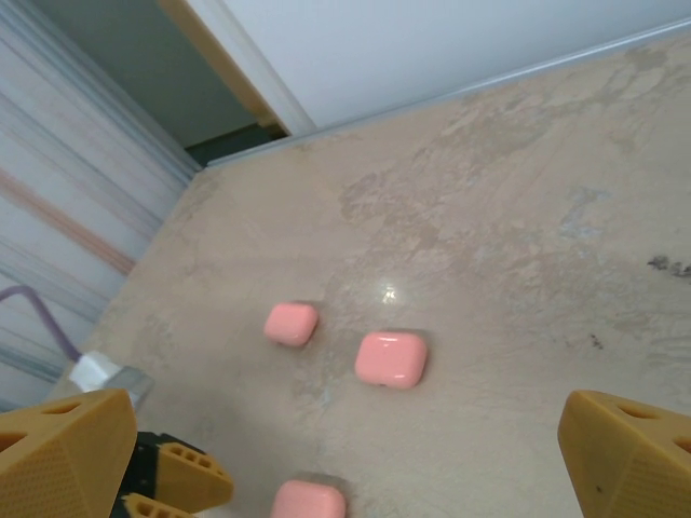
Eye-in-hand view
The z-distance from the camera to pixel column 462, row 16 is 55.7cm.
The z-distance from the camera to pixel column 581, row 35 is 52.6cm.
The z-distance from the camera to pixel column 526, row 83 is 48.3cm.
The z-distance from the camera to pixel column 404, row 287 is 40.3cm.
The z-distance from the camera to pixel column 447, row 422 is 30.5cm.
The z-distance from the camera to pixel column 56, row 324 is 73.9cm.
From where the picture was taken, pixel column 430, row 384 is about 33.0cm away.
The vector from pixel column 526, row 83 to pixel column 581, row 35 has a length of 12.6cm.
